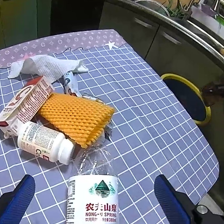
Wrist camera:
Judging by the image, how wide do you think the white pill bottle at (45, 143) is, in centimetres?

4.5

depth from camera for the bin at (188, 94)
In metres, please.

0.547

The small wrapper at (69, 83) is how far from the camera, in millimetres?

302

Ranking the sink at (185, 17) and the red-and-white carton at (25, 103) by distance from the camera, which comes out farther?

sink

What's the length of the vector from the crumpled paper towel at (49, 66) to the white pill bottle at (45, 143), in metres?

0.186

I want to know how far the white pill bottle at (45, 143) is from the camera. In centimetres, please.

21.3

